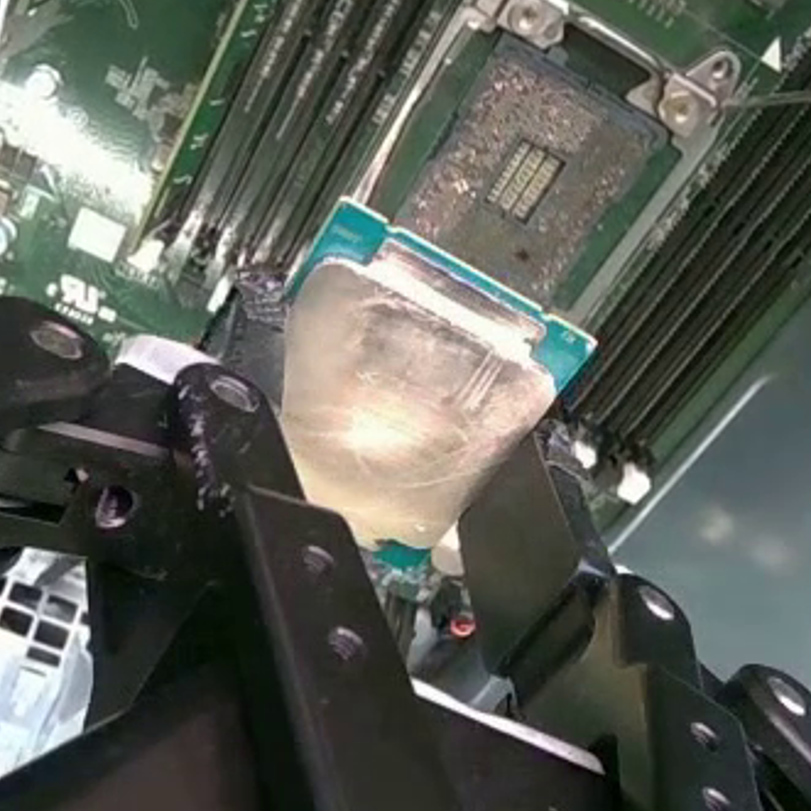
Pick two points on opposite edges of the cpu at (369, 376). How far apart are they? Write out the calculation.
True span ~ 3.9 cm
Endpoints: (285, 327), (503, 455)
Apparent span = sqrt((503 - 285)**2 + (455 - 327)**2) = 253 px
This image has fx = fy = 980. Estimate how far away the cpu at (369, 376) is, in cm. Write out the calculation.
Distance = focal length * true span / apparent span = 980 * 3.9 / 253 = 15.1 cm
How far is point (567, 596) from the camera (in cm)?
12.6
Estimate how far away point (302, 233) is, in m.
0.264
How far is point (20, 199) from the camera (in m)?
0.262
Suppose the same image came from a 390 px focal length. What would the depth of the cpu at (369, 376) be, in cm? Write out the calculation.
Distance = focal length * true span / apparent span = 390 * 3.9 / 253 = 6.0 cm
